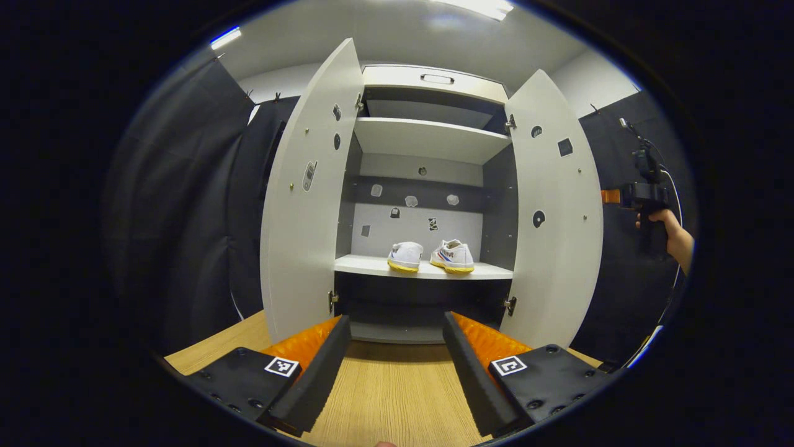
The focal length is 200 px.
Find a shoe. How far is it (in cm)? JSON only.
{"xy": [406, 250], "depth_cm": 44.5}
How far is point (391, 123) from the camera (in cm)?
54.5
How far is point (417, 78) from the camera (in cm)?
53.3
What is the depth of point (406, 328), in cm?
53.6
